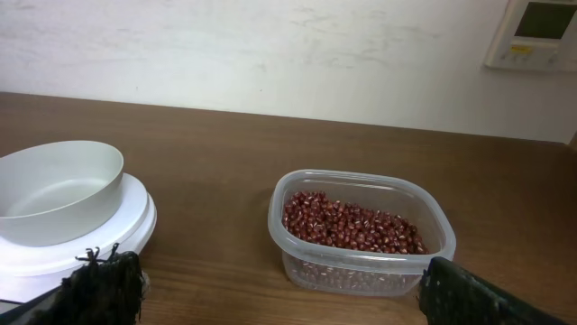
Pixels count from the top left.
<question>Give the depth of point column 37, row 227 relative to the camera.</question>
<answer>about 9.1 inches</answer>
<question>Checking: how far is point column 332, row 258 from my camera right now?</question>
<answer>about 8.9 inches</answer>
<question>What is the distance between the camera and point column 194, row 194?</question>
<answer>about 15.3 inches</answer>
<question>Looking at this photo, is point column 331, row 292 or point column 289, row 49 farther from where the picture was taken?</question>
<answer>point column 289, row 49</answer>
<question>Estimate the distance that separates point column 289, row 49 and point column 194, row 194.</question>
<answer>about 13.2 inches</answer>
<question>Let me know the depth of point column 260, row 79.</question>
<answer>about 23.3 inches</answer>
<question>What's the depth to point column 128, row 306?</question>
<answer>about 3.4 inches</answer>
